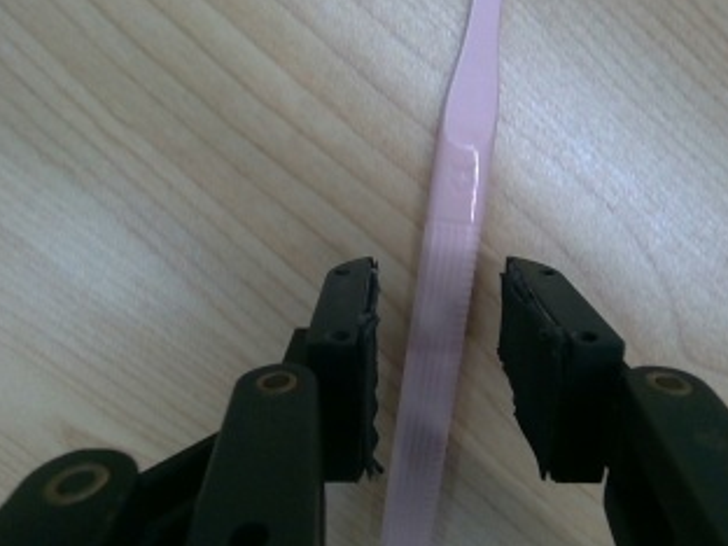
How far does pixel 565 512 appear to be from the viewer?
12.5cm

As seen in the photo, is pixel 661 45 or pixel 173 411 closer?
pixel 661 45

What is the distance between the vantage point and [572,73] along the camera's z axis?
0.362 ft

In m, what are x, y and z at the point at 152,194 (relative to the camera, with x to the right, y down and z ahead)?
(-0.052, -0.019, 0.128)

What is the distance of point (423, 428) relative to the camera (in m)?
0.125

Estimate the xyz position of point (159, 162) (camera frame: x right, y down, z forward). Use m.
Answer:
(-0.049, -0.027, 0.126)

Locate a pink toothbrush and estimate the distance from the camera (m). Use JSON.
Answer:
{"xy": [451, 271], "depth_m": 0.119}

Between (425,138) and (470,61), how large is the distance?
20mm

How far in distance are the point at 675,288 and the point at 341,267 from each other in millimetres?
78

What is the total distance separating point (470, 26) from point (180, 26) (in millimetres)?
67

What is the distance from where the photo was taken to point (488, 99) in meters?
0.113

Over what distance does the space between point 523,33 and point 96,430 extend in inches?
5.77

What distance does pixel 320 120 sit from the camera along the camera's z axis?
119 millimetres

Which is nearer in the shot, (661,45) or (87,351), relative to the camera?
(661,45)

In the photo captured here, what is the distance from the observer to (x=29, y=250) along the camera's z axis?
0.441 feet

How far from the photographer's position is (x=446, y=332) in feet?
0.396

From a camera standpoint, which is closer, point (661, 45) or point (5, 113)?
point (661, 45)

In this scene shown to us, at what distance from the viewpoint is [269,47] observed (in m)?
0.119
